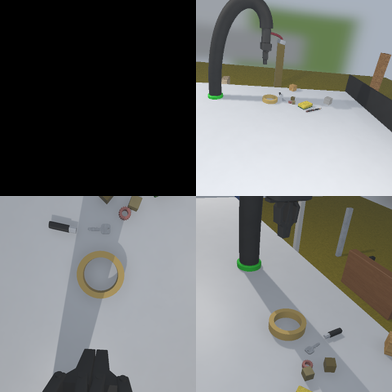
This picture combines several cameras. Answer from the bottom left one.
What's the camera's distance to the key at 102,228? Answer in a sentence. The camera is separated from the key at 102,228 by 346 millimeters.
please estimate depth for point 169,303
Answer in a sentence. Point 169,303 sits 379 millimeters from the camera.
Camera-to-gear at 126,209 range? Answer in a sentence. The gear at 126,209 is at a depth of 330 millimeters.
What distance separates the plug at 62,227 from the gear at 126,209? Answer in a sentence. Taking depth into account, the plug at 62,227 and the gear at 126,209 are 137 millimeters apart.
